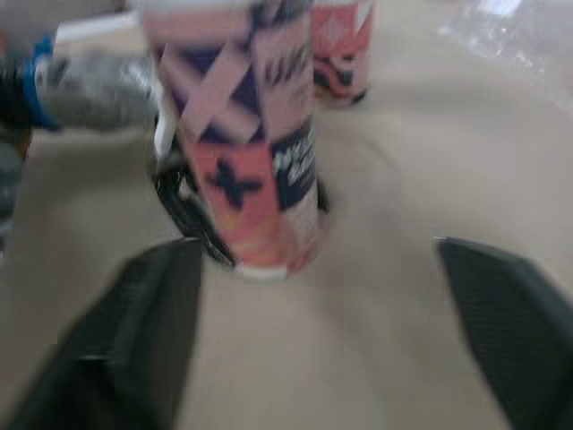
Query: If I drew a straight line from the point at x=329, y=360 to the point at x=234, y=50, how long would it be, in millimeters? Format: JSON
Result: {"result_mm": 143}
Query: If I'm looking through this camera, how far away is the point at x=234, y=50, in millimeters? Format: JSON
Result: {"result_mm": 122}
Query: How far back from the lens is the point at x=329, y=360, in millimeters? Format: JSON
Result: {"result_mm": 171}
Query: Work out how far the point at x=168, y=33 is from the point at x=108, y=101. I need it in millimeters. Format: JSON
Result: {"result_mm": 193}
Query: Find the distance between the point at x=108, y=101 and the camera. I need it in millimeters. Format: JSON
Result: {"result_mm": 282}
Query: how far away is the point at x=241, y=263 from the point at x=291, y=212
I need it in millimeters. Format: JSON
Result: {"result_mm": 49}
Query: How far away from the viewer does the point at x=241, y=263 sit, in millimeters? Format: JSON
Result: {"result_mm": 211}
